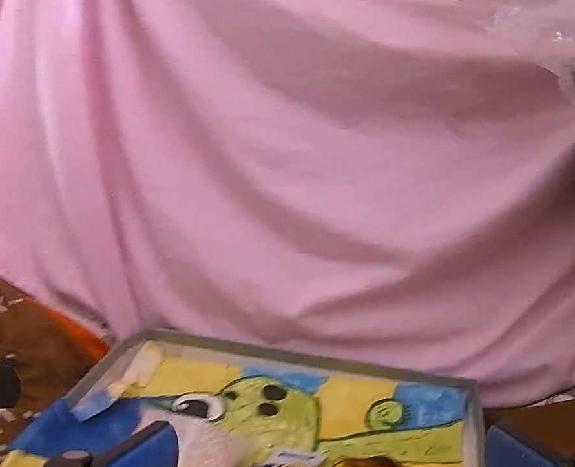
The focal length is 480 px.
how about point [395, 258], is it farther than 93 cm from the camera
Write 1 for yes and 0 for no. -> 0
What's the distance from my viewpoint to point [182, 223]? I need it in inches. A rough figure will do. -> 19
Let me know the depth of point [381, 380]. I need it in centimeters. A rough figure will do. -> 43
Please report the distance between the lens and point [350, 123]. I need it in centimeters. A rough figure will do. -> 48
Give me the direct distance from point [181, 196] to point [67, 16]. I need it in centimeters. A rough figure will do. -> 28
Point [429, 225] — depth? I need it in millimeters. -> 435
